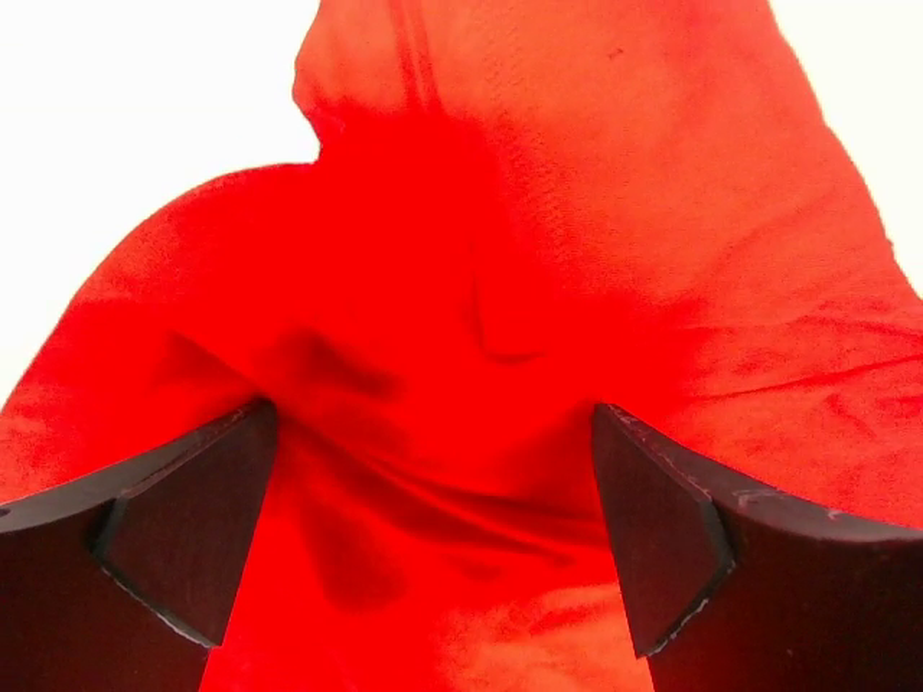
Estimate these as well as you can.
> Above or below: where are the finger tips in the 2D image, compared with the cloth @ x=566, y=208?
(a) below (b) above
(a)
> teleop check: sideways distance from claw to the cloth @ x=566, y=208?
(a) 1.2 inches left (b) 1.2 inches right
(b)
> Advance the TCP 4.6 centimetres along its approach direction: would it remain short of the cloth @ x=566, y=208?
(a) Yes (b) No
(b)
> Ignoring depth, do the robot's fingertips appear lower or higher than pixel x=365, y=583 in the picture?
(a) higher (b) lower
(a)
